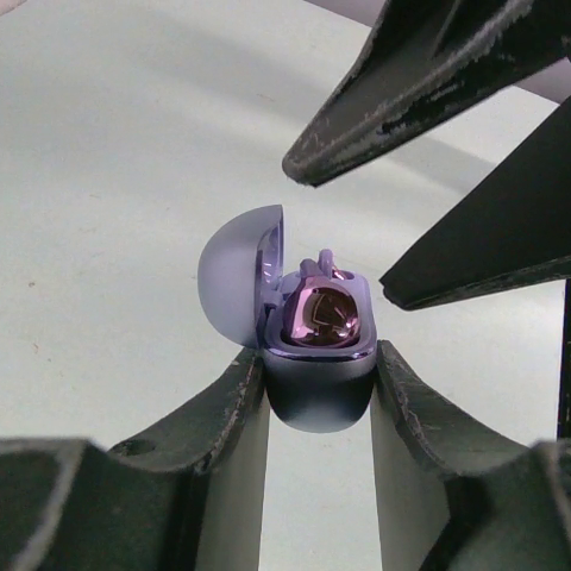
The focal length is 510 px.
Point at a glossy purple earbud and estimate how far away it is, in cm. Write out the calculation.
Position in the image: (321, 309)
Opposite edges: (288, 299), (353, 299)
Size in the image = 353 - 288 = 65 px
Actual size: about 1.5 cm
Distance = focal length * actual size / size in the image = 510 * 1.5 / 65 = 11.8 cm
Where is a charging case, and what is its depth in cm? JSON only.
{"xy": [318, 381], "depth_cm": 11.0}
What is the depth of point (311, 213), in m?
0.521
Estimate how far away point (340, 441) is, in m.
0.078
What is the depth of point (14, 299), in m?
0.401
